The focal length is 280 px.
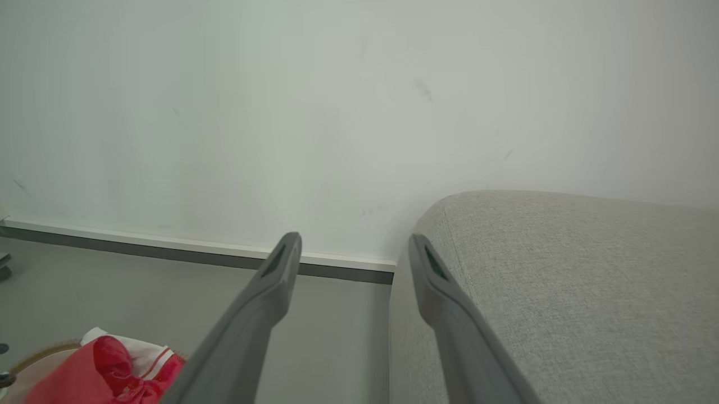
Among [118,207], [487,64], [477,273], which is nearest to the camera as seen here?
[477,273]

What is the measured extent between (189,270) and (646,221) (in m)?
0.821

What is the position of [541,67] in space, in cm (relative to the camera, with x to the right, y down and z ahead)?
(27.1, -23.1, 39.0)

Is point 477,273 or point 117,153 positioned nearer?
point 477,273

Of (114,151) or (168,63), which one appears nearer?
(168,63)

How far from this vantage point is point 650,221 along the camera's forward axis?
275 mm

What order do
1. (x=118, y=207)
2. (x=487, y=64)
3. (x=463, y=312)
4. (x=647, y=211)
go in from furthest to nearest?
(x=118, y=207)
(x=487, y=64)
(x=647, y=211)
(x=463, y=312)

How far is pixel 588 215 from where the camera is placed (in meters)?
0.285

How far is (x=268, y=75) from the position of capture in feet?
1.416

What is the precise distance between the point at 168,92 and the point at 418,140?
435 mm

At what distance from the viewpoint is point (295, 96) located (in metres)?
0.446

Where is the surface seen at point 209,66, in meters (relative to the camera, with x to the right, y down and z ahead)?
(-0.237, -0.252, 0.431)

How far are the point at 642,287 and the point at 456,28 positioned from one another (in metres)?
0.378

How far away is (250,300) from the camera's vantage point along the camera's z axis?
0.254 feet

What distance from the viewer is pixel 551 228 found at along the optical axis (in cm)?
27.0

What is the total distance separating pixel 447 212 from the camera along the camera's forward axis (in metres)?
0.339

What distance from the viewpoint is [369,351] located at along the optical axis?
529 millimetres

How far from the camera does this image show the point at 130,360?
0.327 metres

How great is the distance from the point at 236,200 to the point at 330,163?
0.722 feet

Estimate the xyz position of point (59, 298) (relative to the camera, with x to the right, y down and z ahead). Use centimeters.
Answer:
(-64.7, 16.4, 56.0)

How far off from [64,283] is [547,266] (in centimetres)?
91.4

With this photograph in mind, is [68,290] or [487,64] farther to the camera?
[68,290]

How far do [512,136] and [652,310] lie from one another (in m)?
0.344
